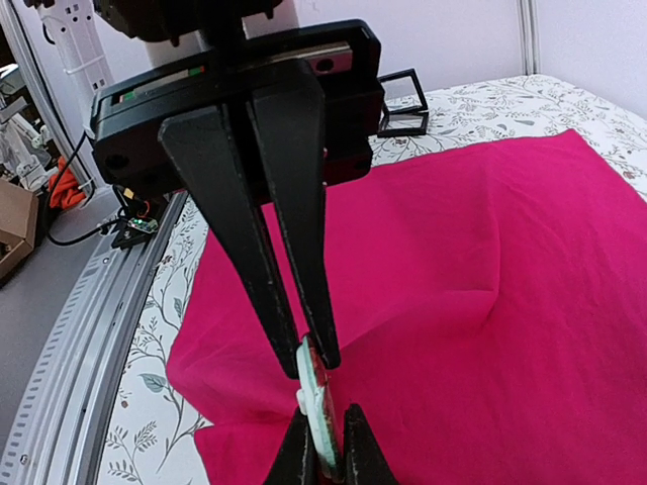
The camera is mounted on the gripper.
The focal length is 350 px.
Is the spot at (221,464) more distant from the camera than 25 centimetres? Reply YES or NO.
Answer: NO
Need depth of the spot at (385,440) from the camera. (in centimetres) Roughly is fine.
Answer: That's 16 centimetres.
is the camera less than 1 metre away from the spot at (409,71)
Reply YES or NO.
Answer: YES
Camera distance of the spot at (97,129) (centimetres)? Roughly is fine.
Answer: About 9 centimetres from the camera.
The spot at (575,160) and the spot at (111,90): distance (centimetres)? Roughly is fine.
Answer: ~41 centimetres
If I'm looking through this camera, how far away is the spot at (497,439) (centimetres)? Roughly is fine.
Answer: It's about 14 centimetres away.
